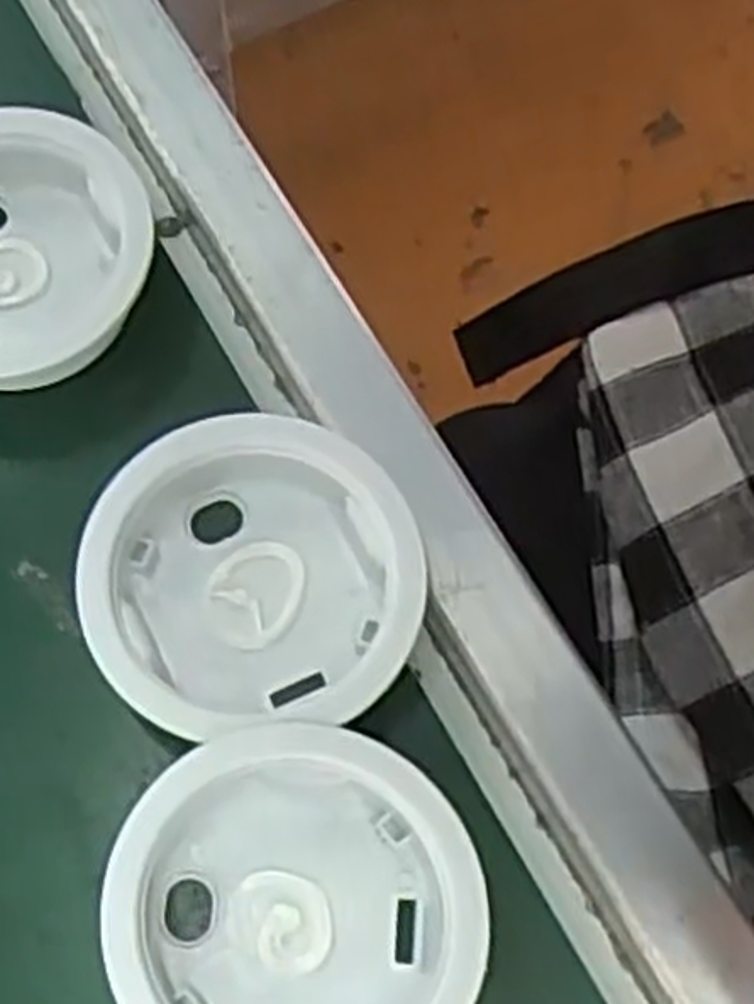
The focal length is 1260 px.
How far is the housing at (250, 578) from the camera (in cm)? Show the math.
Edges: (73, 578), (428, 578)
Real size ~ 7.8 cm
Apparent size = 428 - 73 = 355 px
Distance = focal length * real size / apparent size = 1260 * 7.8 / 355 = 27.7 cm
